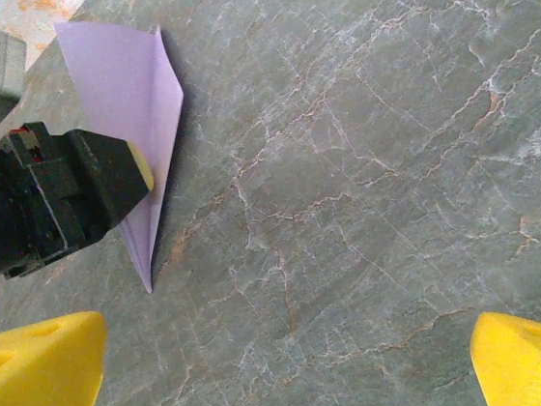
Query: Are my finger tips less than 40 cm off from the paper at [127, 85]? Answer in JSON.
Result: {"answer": true}
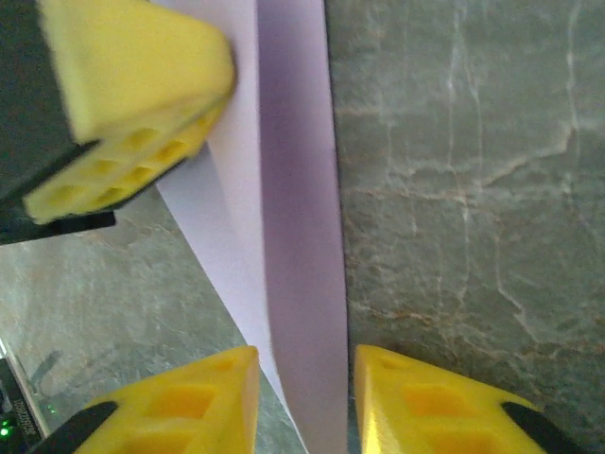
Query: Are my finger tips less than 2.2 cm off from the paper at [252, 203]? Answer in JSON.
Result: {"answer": false}
